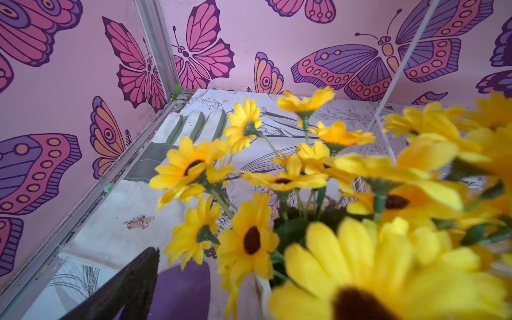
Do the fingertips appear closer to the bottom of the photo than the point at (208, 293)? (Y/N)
N.
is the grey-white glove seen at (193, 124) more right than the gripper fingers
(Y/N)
N.
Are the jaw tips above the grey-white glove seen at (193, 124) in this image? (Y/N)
N.
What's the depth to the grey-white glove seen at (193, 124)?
0.319 m.
